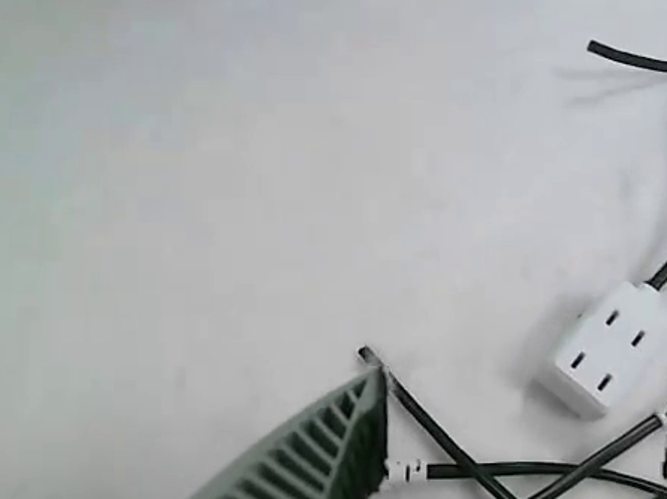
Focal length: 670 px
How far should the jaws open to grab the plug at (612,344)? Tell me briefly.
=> Just about 3.1 centimeters.
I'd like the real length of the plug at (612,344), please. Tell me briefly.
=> 5.9 centimeters, roughly.
